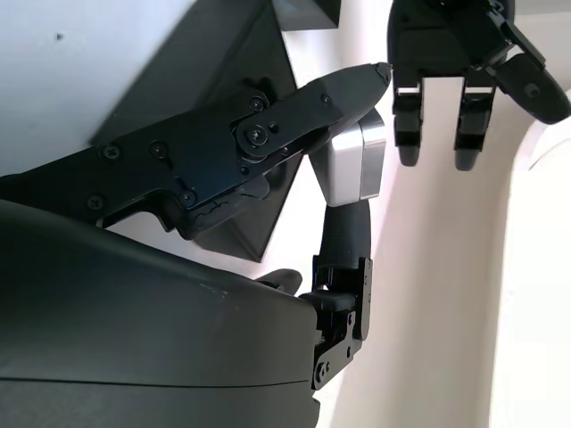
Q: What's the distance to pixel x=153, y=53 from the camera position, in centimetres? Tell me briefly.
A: 13.7 centimetres, roughly.
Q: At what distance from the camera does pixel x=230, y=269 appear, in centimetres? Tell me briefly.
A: Approximately 21.8 centimetres.
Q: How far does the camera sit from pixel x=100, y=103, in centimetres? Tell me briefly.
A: Maybe 12.0 centimetres.
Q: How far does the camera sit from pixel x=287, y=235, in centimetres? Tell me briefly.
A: Around 28.9 centimetres.
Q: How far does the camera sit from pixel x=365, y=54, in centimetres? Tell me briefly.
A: Looks like 40.9 centimetres.
